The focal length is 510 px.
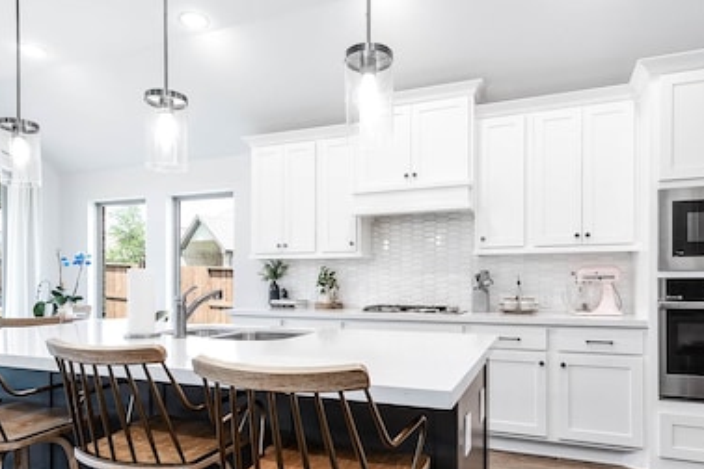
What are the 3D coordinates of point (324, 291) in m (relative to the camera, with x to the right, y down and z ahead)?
(-0.23, 0.50, 4.38)

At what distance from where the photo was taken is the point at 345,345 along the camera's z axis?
188 centimetres

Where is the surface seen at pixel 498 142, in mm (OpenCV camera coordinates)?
(1014, -622, 3584)

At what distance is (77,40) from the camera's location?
3923 millimetres

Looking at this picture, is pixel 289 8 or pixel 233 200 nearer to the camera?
pixel 289 8

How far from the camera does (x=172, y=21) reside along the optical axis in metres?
3.62

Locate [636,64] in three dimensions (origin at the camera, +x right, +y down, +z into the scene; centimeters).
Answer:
(179, -106, 329)

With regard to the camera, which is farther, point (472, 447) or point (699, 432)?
point (699, 432)

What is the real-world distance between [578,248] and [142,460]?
292 centimetres

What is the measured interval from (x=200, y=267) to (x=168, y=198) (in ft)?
2.57

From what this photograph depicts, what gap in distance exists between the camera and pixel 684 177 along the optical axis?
9.46ft

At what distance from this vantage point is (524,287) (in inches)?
149

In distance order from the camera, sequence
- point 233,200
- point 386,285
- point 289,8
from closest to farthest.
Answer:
point 289,8 < point 386,285 < point 233,200

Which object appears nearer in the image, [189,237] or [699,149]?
[699,149]

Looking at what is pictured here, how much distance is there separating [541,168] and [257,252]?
2348 mm

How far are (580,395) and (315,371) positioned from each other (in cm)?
263

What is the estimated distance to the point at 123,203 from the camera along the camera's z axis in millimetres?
5643

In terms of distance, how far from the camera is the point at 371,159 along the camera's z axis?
3.87 m

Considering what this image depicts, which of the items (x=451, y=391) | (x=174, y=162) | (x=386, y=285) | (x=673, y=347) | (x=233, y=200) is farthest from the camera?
(x=233, y=200)

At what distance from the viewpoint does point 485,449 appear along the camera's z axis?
194 centimetres

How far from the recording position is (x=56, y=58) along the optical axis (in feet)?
13.9

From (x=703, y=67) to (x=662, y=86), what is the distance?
8.2 inches

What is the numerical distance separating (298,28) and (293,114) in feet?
3.02
